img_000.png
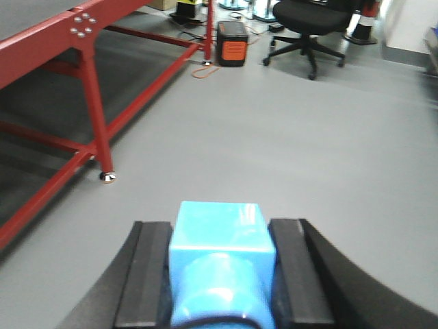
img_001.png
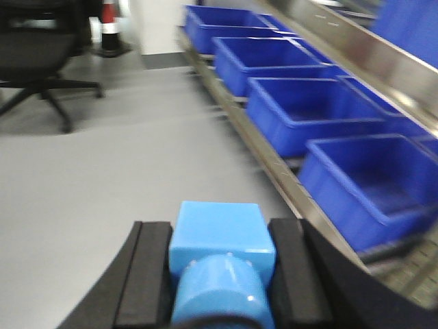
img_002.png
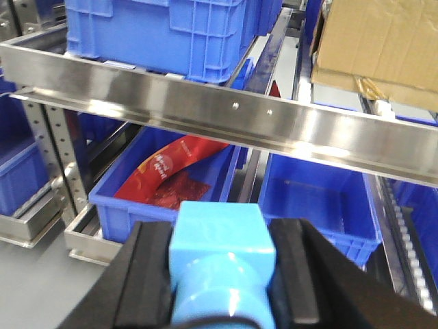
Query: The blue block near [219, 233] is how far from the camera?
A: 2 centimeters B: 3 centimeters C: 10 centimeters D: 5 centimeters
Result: C
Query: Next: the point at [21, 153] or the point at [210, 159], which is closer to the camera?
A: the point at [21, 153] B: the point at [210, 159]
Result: A
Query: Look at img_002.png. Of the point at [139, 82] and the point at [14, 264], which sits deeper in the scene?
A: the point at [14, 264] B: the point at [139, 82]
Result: A
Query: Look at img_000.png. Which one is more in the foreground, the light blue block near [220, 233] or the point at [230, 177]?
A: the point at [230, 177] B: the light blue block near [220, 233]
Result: B
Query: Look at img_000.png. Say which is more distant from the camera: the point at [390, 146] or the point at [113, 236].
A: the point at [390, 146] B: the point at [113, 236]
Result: A
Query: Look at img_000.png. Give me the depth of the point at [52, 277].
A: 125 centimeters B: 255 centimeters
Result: A
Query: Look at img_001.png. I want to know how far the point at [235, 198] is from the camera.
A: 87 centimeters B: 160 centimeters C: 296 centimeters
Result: B
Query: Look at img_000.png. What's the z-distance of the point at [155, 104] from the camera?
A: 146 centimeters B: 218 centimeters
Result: B
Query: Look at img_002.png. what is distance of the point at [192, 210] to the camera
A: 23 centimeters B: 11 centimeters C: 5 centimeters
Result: B
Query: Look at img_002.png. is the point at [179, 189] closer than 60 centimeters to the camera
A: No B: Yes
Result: A
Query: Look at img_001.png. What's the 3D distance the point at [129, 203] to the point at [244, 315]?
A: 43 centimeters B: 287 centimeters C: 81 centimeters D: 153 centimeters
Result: D
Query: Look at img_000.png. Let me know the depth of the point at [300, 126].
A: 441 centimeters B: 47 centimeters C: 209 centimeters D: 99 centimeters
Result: C
